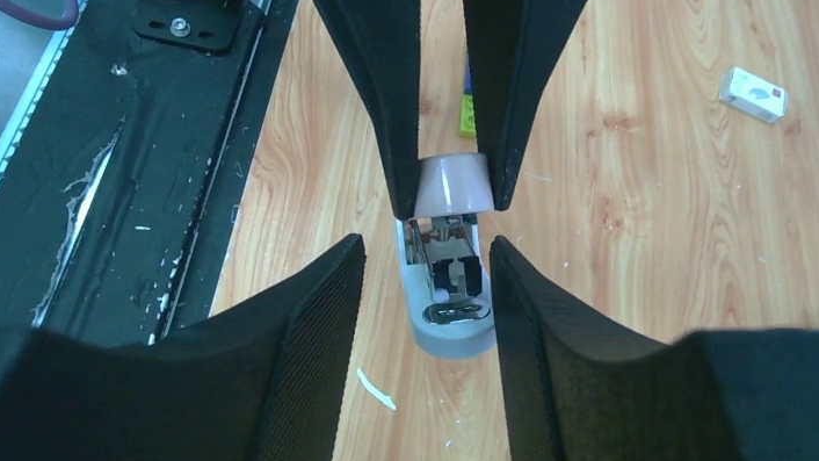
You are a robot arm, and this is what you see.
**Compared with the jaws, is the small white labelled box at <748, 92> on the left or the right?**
Right.

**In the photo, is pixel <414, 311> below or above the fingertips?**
Below.

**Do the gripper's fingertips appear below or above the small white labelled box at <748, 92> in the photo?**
Below.

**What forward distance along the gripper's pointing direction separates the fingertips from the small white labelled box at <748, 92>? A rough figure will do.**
273 millimetres.

